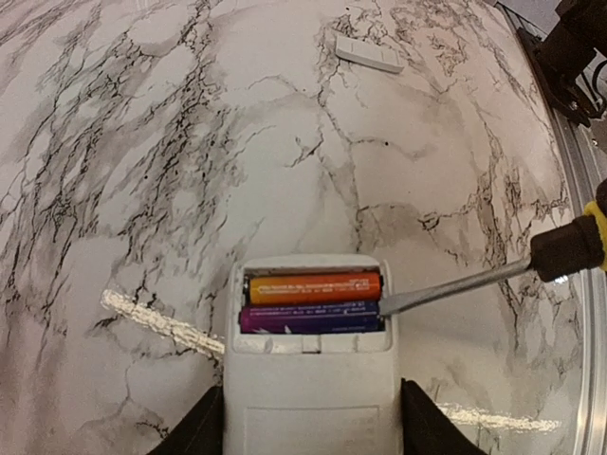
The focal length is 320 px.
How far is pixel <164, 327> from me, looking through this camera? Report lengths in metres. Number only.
0.109
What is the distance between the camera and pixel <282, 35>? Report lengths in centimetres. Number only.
19.9
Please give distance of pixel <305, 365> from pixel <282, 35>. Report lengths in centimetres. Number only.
21.3
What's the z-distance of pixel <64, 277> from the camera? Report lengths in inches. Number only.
4.2
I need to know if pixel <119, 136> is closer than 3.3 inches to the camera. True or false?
False.
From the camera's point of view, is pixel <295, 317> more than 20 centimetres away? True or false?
False.
